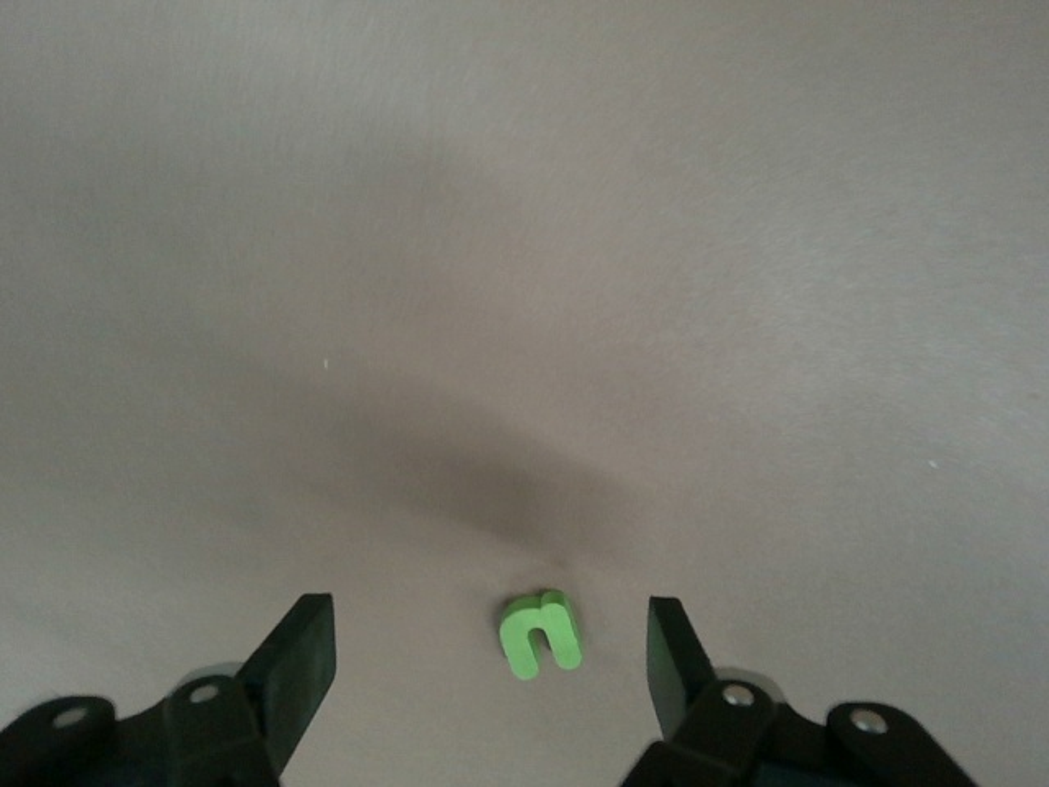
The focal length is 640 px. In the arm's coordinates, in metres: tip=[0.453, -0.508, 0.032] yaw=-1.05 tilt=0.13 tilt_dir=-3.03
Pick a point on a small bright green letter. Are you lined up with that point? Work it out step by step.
Small bright green letter: pixel (548, 610)
Spot straight below the gripper: (502, 574)
Offset right in the picture ≈ 0.013 m
Offset up in the picture ≈ -0.009 m
Picture right, in the arm's axes = (cos(yaw), sin(yaw)) = (cos(-1.05), sin(-1.05)) = (0.498, -0.867)
Picture up, in the arm's axes = (-sin(yaw), cos(yaw)) = (0.867, 0.498)
Move = offset right × picture right + offset up × picture up = 0.013 × (0.498, -0.867) + (-0.009) × (0.867, 0.498) = (-0.001, -0.016) m
Target = tip + move = (0.453, -0.508) + (-0.001, -0.016) = (0.452, -0.524) m
Distance to move = √((-0.001)² + (-0.016)²) = 0.016 m
Lined up (within 0.02 m)? 0.016 < 0.02, so yes
